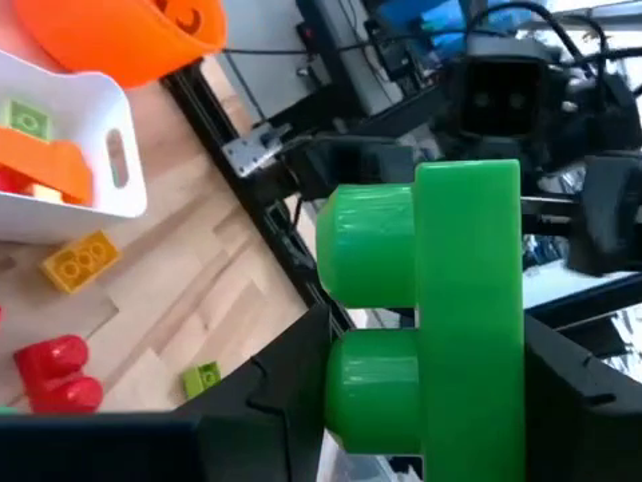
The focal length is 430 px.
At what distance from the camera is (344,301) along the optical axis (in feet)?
0.29

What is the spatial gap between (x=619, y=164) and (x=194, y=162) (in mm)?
517

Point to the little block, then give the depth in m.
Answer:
(447, 315), 0.075 m

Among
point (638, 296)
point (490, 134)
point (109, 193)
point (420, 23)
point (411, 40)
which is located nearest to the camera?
point (490, 134)

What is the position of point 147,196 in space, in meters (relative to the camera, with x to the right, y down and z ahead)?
(-0.190, -0.050, 0.500)

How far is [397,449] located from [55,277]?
34.6 cm

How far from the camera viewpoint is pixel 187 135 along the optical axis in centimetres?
60.7

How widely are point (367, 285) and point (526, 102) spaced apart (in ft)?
0.64

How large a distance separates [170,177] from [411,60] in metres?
0.90

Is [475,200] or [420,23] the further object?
[420,23]

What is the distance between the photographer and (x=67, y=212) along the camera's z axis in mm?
320

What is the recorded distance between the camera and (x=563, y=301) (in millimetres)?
611

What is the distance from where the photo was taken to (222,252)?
0.58m

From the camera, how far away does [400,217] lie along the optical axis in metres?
0.08

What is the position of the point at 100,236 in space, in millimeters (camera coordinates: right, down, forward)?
(-192, -4, 400)

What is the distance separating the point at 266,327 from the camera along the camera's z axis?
595 mm

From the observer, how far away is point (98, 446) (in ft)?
0.12

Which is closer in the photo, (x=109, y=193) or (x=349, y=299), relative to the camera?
(x=349, y=299)
